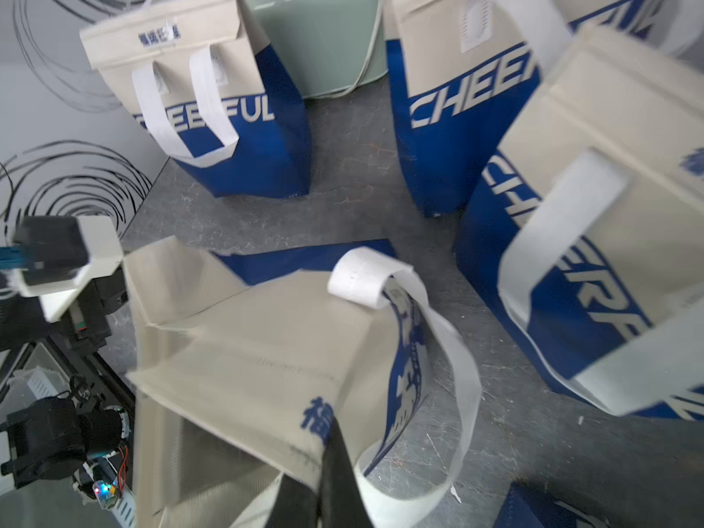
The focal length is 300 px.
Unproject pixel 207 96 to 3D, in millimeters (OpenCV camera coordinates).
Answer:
(-142, -153, 272)

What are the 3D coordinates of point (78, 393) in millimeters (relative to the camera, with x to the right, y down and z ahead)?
(-478, 212, 462)

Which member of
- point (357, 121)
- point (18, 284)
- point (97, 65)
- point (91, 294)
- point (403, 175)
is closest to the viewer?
point (18, 284)

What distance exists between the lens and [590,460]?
1.090 feet

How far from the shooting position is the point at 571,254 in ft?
0.749

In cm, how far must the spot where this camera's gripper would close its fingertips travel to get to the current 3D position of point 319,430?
1.7

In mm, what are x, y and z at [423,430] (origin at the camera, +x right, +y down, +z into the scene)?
(83, 186, 367)

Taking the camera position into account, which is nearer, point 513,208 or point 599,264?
point 599,264

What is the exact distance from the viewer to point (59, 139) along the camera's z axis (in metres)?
0.468

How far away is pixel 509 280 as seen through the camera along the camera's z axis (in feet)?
0.710

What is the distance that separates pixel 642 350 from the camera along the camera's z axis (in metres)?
0.169

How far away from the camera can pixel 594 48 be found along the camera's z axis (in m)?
0.165

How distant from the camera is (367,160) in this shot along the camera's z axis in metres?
0.478

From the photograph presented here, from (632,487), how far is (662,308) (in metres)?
0.242

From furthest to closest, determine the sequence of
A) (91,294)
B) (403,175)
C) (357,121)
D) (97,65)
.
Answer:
(357,121) → (403,175) → (97,65) → (91,294)

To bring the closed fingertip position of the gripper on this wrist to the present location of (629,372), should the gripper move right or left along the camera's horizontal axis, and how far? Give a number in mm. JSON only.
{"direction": "right", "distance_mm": 155}

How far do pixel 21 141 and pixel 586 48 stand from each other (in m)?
0.722

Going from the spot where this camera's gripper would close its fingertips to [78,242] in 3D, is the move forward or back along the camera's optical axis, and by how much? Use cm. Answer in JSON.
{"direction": "forward", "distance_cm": 6.5}

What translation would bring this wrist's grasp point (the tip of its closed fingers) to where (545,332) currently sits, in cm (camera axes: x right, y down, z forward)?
(14.4, -0.5, 12.9)

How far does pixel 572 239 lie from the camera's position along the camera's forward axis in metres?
0.180

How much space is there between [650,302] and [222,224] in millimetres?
523

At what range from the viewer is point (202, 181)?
452mm

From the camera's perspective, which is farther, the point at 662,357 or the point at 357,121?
the point at 357,121

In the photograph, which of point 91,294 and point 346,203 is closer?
point 91,294

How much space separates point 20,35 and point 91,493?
2.186ft

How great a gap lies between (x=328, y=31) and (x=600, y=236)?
0.401 m

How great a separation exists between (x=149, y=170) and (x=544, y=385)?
796 millimetres
